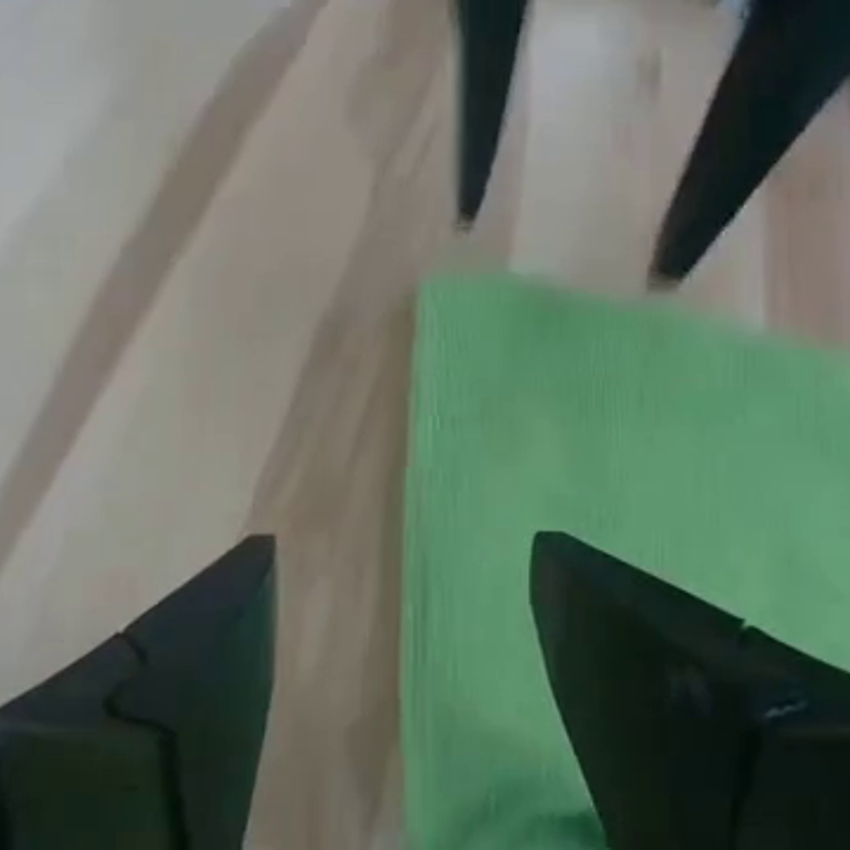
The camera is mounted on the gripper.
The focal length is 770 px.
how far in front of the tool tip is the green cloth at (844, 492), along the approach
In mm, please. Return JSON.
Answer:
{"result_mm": 96}
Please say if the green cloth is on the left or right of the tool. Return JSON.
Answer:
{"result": "right"}
